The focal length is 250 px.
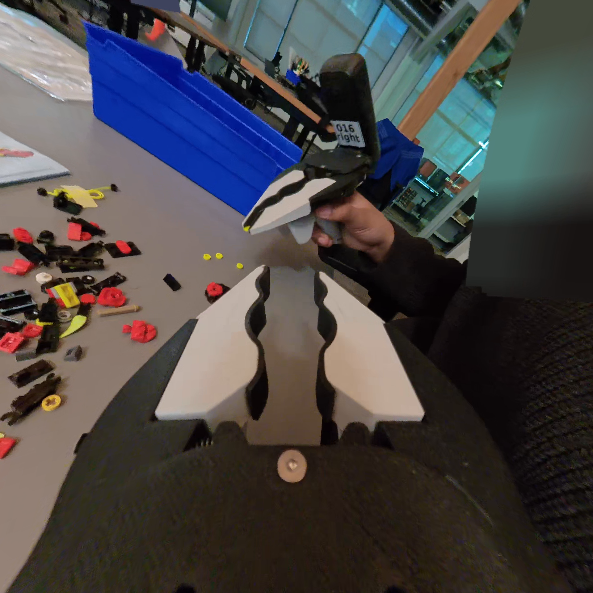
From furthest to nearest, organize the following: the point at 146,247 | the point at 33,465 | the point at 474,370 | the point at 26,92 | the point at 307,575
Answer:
the point at 26,92, the point at 146,247, the point at 474,370, the point at 33,465, the point at 307,575

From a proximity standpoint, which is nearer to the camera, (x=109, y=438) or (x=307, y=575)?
(x=307, y=575)

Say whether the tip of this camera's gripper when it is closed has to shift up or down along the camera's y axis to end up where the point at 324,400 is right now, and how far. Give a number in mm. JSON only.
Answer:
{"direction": "down", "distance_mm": 47}

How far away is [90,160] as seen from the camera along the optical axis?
29.7 centimetres

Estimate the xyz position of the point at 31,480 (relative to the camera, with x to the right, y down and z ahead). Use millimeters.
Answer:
(-126, 87, 118)

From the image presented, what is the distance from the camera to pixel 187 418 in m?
0.063

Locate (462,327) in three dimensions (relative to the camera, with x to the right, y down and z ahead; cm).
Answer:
(15.7, 3.0, 23.6)

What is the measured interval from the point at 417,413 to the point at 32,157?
1.259 ft

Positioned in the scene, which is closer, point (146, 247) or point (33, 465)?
point (33, 465)

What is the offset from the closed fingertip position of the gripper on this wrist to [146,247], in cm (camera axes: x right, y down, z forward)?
(-15.3, -3.5, 10.1)

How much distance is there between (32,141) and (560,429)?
19.55 inches

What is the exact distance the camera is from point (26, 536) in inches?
4.23

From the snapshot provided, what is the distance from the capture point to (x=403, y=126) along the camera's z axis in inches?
90.55

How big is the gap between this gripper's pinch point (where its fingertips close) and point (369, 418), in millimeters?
102

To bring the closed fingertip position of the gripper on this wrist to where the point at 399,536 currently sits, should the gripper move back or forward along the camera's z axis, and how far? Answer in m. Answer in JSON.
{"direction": "back", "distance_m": 0.111}

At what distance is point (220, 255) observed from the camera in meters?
0.303

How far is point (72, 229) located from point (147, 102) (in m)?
0.240

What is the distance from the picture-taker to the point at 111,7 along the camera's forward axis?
1947mm

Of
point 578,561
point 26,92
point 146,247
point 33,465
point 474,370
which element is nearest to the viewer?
point 578,561

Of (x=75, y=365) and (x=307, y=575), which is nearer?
(x=307, y=575)

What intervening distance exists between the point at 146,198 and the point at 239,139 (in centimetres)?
14.4

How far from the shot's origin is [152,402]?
0.216ft

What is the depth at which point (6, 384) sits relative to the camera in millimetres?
135

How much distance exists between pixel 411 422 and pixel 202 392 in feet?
0.182

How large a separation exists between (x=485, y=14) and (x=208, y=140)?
285.7 cm

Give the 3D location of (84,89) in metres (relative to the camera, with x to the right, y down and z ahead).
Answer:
(-0.345, -0.337, 0.405)

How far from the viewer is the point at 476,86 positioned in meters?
4.798
